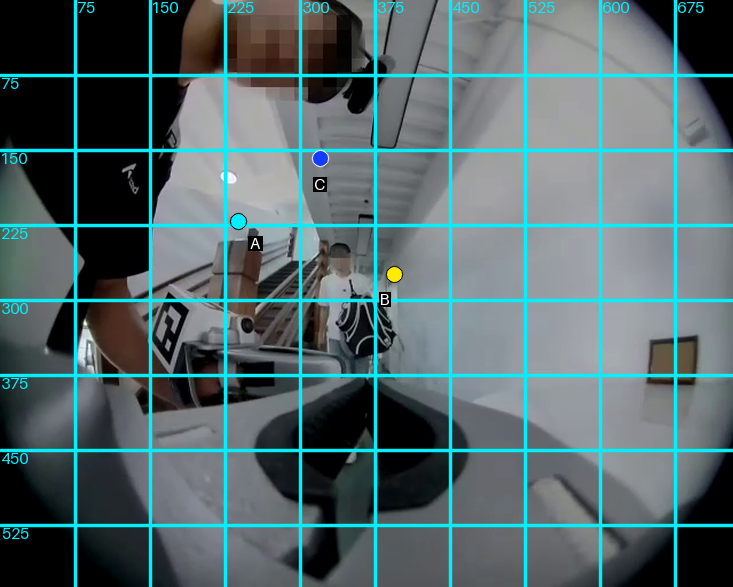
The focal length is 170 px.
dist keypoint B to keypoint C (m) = 2.44
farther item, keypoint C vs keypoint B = keypoint B
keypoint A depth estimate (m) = 2.65
